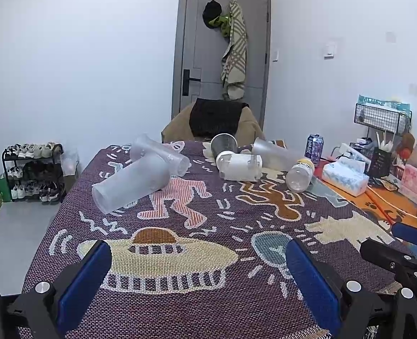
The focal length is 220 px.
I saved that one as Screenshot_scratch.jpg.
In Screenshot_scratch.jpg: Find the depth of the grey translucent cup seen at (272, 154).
0.66 metres.
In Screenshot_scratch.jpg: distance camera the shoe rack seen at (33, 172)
1.53 metres.
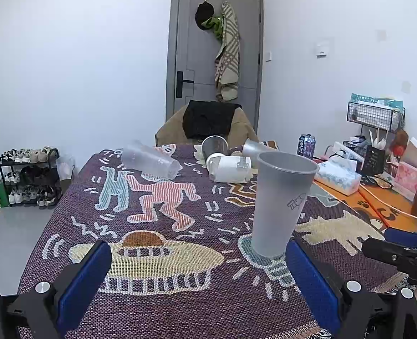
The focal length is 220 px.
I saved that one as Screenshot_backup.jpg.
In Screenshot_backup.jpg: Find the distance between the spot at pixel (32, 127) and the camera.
1.54 metres.
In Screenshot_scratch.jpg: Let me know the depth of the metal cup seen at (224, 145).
0.65 metres.
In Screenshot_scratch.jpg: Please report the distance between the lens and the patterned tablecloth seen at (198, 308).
0.21 metres.
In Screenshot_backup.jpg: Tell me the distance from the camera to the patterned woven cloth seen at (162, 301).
0.23 metres.
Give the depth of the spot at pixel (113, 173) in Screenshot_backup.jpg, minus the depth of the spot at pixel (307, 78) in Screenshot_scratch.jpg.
-0.85 metres.
